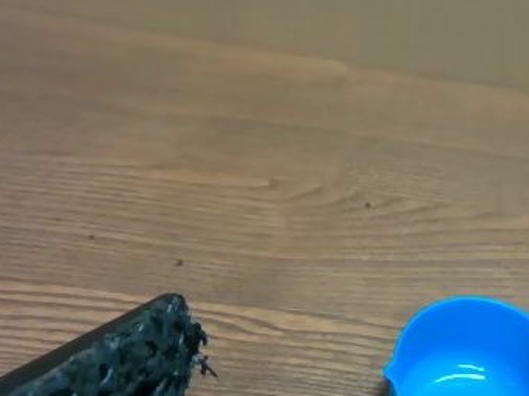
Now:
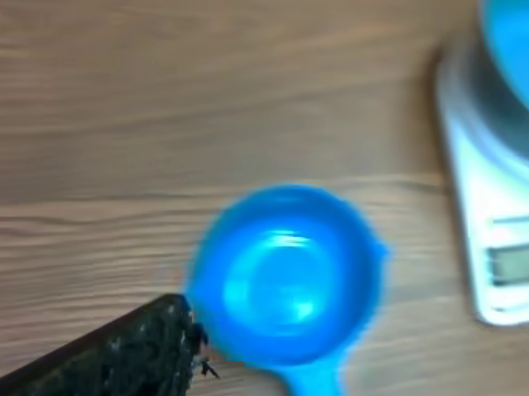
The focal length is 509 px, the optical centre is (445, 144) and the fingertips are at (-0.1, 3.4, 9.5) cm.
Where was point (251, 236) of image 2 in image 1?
[434, 359]
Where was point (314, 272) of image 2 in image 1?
out of view
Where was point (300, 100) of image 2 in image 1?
[484, 265]
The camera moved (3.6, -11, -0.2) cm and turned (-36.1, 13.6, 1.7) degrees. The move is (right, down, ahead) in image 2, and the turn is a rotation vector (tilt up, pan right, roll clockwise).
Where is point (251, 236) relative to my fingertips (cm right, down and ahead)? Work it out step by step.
Same point in image 1: (434, 359)
Lens distortion: small
Corrected for the turn = (434, 359) rotated by (36.1, -13.6, -1.7) degrees = (312, 27)
Shift in y = 27 − 236 = -209 px
Pixels from centre = 27 − 144 = -117 px
Depth = (focal length × move down − pixels from centre × move ahead) ÷ shift = (509 × (-11) − (-117) × (-0.2)) ÷ (-209) = (-5599 − 23.4) ÷ (-209) = -5622.4 ÷ (-209) = 26.9 cm
Right of the camera = (x − centre x) × depth ÷ focal length = (251 − 445) × 26.9 ÷ 509 = -10.3 cm
Down from the camera = (y − centre y) × depth ÷ focal length = (236 − 144) × 26.9 ÷ 509 = 4.9 cm
From the fingertips = (right, down, depth) − fingertips = (-10.3, 4.9, 26.9) − (-0.1, 3.4, 9.5) = (-10.2, 1.5, 17.4) cm
Between the fingers? no
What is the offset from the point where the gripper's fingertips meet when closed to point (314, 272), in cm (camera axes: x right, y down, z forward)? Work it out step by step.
Same point in image 1: out of view, so can't triangulate
Depth by eye ≈ 28.2 cm
Right of the camera = (x − centre x) × depth ÷ focal length = (314 − 445) × 28.2 ÷ 509 = -7.3 cm
Down from the camera = (y − centre y) × depth ÷ focal length = (272 − 144) × 28.2 ÷ 509 = 7.1 cm
From the fingertips = (right, down, depth) − fingertips = (-7.3, 7.1, 28.2) − (-0.1, 3.4, 9.5) = (-7.2, 3.7, 18.7) cm
Between the fingers? no
